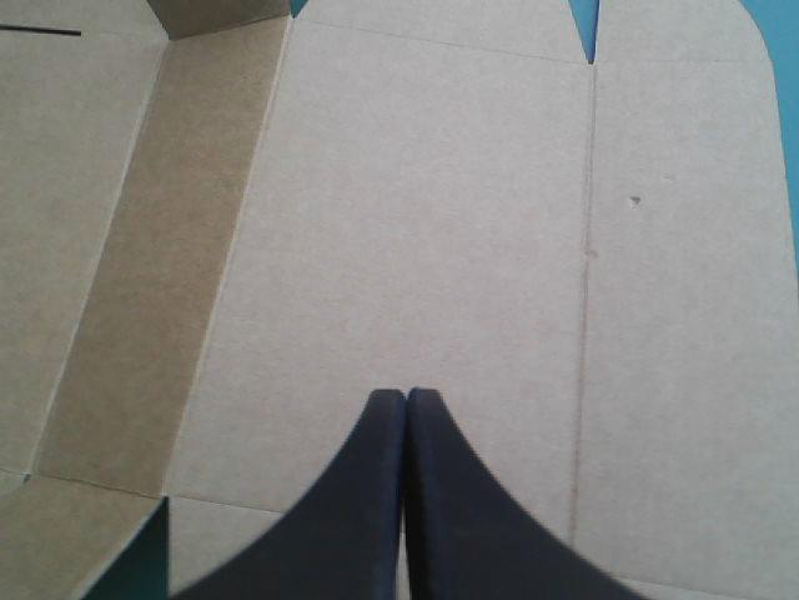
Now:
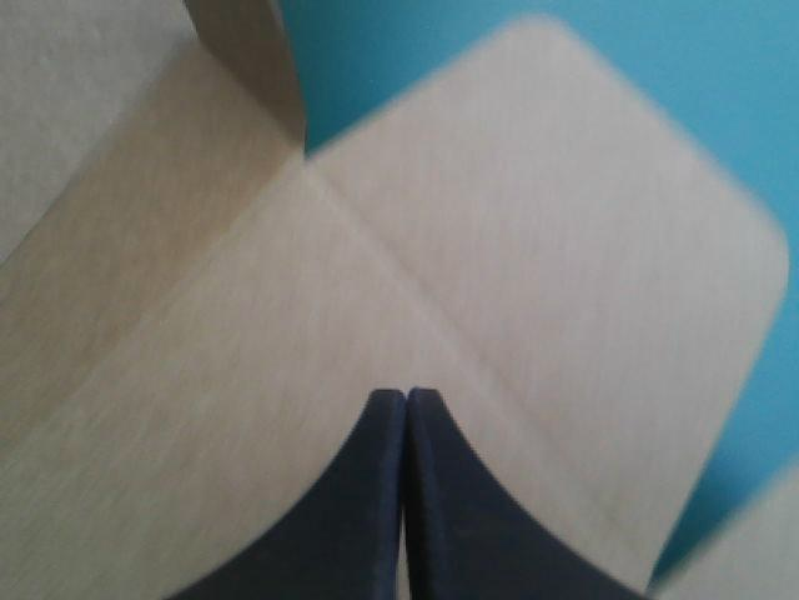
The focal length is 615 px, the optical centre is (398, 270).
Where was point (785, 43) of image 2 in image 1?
[786, 74]
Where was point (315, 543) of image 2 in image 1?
on the gripper
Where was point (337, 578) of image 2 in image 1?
on the gripper
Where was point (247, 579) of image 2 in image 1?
on the gripper
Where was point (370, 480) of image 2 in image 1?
on the gripper
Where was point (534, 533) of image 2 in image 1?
on the gripper
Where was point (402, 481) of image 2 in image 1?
on the gripper
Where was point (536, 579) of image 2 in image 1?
on the gripper
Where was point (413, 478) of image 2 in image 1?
on the gripper
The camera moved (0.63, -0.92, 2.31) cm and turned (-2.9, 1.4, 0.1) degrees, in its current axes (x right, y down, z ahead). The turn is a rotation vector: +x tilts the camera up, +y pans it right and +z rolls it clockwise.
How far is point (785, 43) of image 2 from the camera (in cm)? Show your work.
In image 1: (786, 74)
Lens distortion: small
Without the rotation = (786, 74) rotated by (2.9, -1.4, -0.1) degrees = (771, 42)
Parallax in x = 771 - 785 = -14 px
Pixels from centre = 771 - 398 = 373 px
Depth = (focal length * move right - pixels from centre * move ahead) / parallax = (615 * 0.63 - 373 * 2.31) / (-14) = (387.45 - 861.63) / (-14) = -474.18 / (-14) = 33.9 cm
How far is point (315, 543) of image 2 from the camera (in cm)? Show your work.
In image 1: it moves with the camera, so can't triangulate
Estimated depth ~ 7.0 cm
